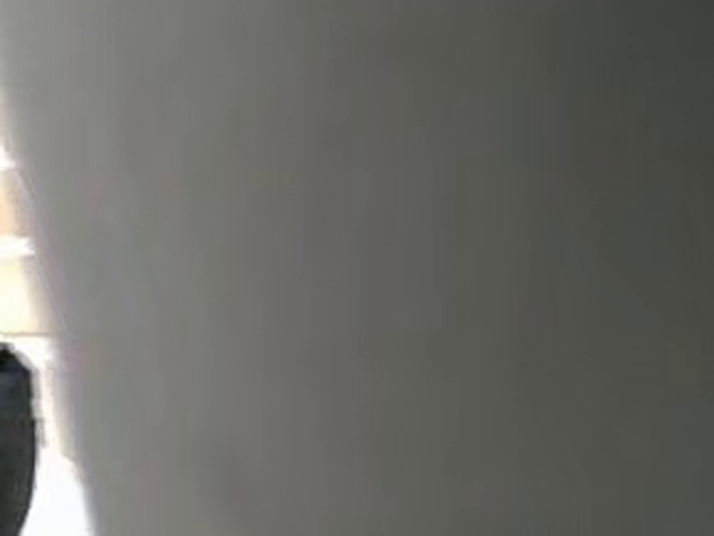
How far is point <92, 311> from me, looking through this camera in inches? 2.2 inches
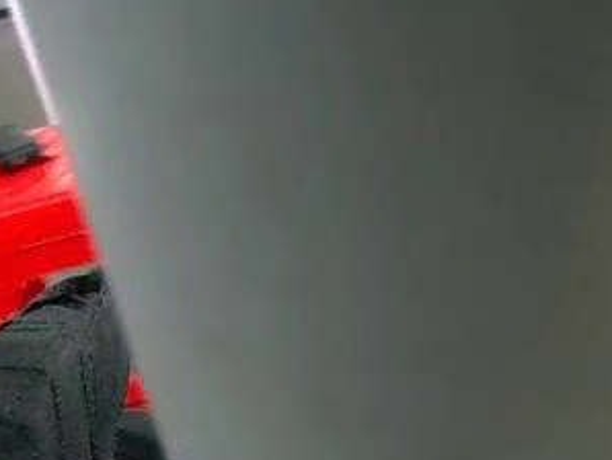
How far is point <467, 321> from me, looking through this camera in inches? 1.8 inches
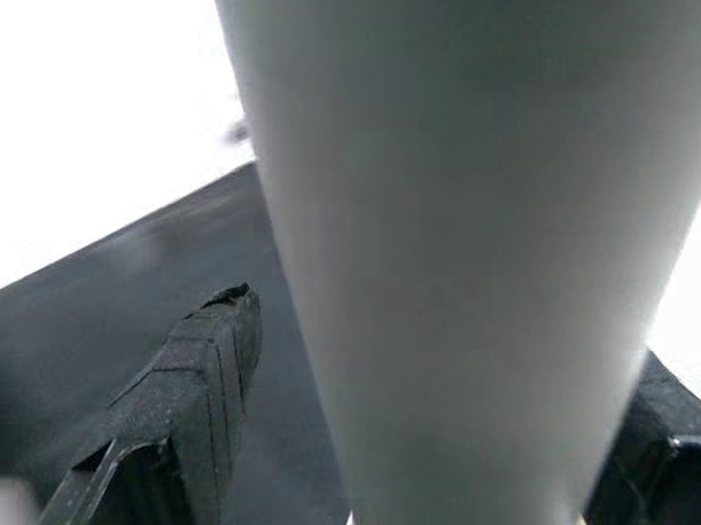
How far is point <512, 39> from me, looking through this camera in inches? 1.2 inches
